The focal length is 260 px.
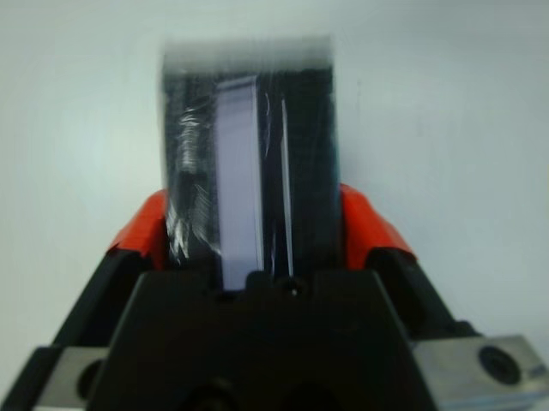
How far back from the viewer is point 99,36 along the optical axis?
133mm

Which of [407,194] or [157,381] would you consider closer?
[157,381]

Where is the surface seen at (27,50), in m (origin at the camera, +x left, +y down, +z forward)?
(0.121, -0.086, 0.130)

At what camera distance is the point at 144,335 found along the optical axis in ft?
0.158

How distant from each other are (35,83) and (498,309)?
0.258m

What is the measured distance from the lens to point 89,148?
0.126 meters

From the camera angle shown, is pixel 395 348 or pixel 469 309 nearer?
pixel 395 348

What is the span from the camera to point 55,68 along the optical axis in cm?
13.0

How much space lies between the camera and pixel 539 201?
131mm

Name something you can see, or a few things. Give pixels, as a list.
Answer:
- pale strip [238,170]

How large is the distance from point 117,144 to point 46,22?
8.0cm

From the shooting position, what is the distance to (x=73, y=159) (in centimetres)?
12.5

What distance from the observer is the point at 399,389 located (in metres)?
0.041

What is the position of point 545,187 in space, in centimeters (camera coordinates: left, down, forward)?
(-15.3, -1.5, 13.2)

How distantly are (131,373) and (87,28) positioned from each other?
0.553ft

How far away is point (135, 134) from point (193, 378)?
119 millimetres

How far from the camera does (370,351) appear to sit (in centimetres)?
4.6
